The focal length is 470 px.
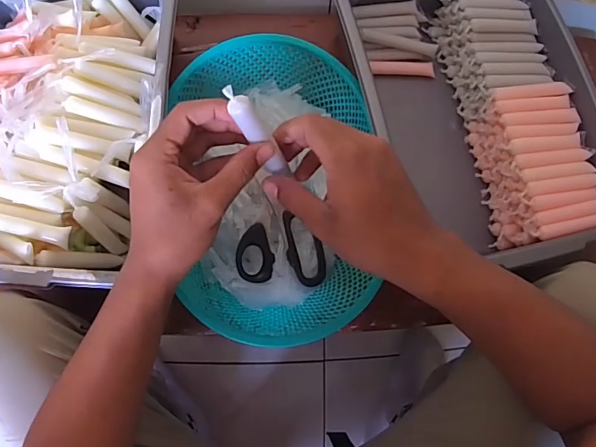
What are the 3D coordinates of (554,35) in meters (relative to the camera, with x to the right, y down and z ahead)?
(0.348, -0.234, 0.511)

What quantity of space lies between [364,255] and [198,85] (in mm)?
270

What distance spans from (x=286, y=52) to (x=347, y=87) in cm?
7.5

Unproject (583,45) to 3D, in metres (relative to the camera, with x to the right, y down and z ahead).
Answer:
(0.511, -0.290, 0.659)

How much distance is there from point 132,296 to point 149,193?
0.075m

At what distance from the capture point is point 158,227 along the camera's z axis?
1.012 feet

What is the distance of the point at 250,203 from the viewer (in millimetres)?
501

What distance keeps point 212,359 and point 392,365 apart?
309 mm

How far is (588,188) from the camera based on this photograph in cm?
47.9

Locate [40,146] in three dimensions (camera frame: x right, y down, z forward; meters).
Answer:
(-0.259, -0.077, 0.418)

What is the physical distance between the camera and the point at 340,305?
434 millimetres

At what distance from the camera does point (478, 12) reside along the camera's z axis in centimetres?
53.2

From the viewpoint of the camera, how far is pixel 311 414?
2.483 feet

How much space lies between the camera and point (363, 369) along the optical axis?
0.780 metres

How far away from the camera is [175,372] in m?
0.750

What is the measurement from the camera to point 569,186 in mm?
478
